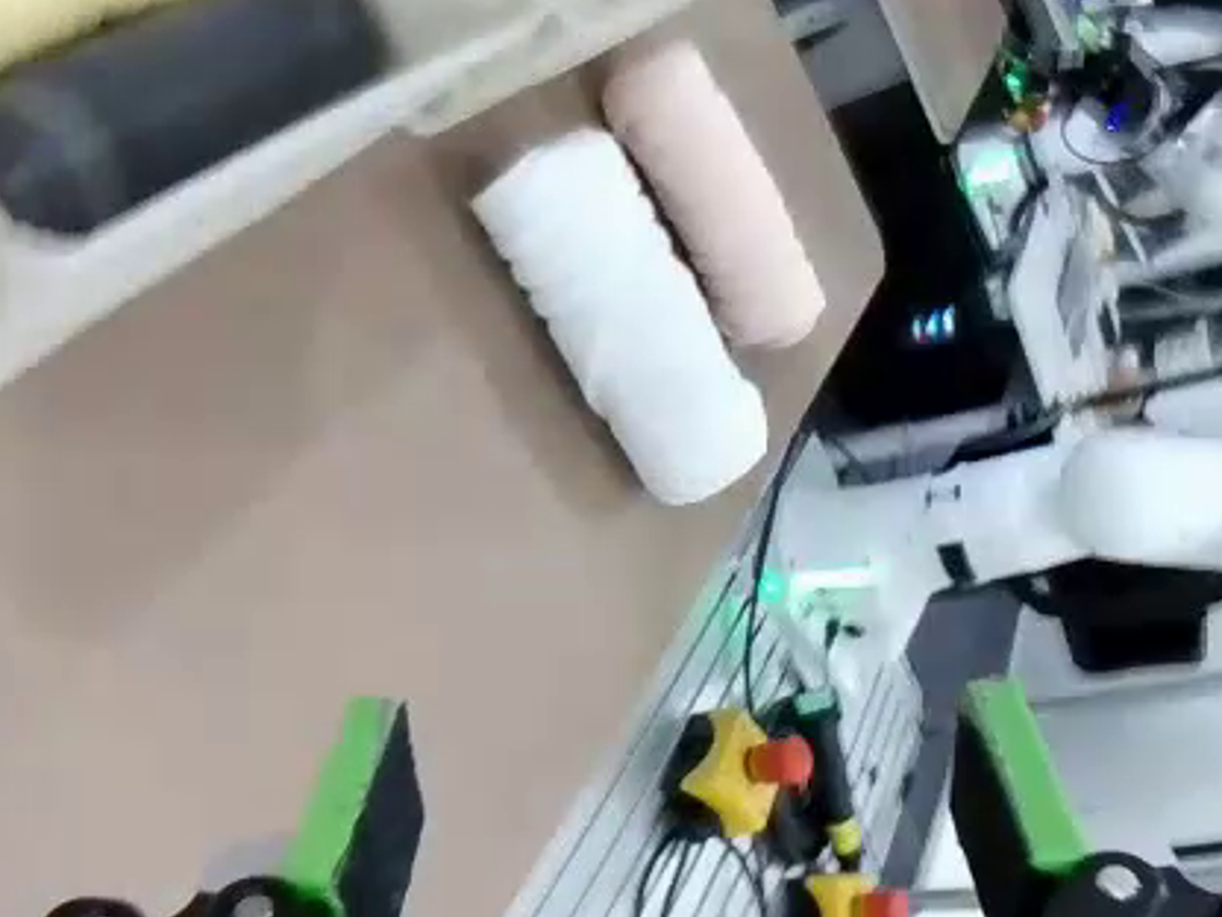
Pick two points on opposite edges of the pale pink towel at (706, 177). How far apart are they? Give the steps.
Real span ≈ 21.7 cm
Edges: (640, 56), (796, 342)
Span in pixels = √((796 - 640)² + (342 - 56)²) = 326 px
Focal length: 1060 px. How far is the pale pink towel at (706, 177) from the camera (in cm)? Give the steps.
Distance from the camera = focal length · real span / span in pixels = 1060 · 21.7 / 326 = 70.6 cm
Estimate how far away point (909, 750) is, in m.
1.211
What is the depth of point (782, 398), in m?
0.800
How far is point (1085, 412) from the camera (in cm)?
213.2
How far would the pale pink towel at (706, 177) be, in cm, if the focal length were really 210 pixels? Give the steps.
Distance from the camera = focal length · real span / span in pixels = 210 · 21.7 / 326 = 14.0 cm
